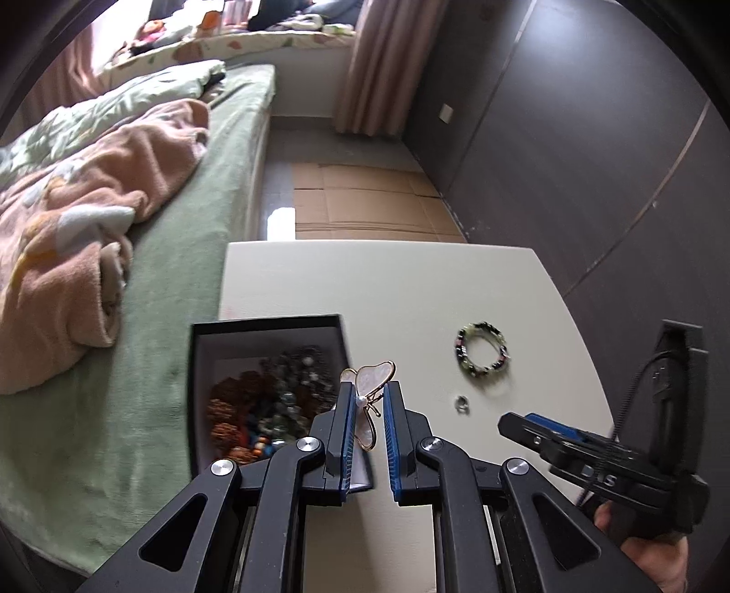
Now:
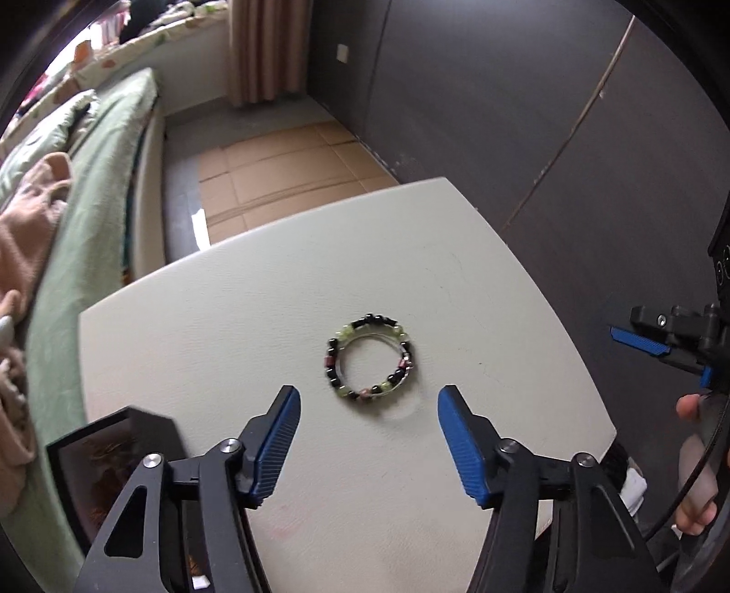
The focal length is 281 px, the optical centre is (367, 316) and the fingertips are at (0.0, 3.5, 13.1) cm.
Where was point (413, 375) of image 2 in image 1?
[506, 369]
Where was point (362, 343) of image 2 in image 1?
[477, 339]
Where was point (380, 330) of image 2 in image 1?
[488, 334]
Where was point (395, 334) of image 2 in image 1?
[497, 340]
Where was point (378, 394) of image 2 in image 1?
[489, 370]
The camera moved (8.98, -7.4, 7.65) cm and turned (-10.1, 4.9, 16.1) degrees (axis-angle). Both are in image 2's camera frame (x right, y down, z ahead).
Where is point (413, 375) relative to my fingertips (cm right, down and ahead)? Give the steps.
In image 1: (506, 369)
Lens distortion: significant, but it mostly cancels in the depth
Corrected for the turn = (506, 369) rotated by (10.1, -4.9, -16.1) degrees = (479, 283)
Disparity in y = 283 − 375 = -92 px
Pixels from centre = 283 − 316 = -33 px
Depth = (focal length × move down − pixels from centre × move ahead) / disparity = (281 × (-7.4) − (-33) × 7.65) / (-92) = (-2079.4 − (-252.45)) / (-92) = -1826.95 / (-92) = 19.9 cm
Right of the camera = (x − centre x) × depth / focal length = (413 − 367) × 19.9 / 281 = 3.3 cm
Down from the camera = (y − centre y) × depth / focal length = (375 − 316) × 19.9 / 281 = 4.2 cm
From the fingertips = (right, down, depth) − fingertips = (3.3, 4.2, 19.9) − (0.0, 3.5, 13.1) = (3.3, 0.7, 6.8) cm
Would the fingertips close on that exact spot? no
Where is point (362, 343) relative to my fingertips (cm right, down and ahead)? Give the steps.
In image 1: (477, 339)
Lens distortion: too large to triangulate
Depth ≈ 20.5 cm
Right of the camera = (x − centre x) × depth / focal length = (362 − 367) × 20.5 / 281 = -0.4 cm
Down from the camera = (y − centre y) × depth / focal length = (343 − 316) × 20.5 / 281 = 2.0 cm
From the fingertips = (right, down, depth) − fingertips = (-0.4, 2.0, 20.5) − (0.0, 3.5, 13.1) = (-0.4, -1.5, 7.4) cm
Would the fingertips close on that exact spot? no
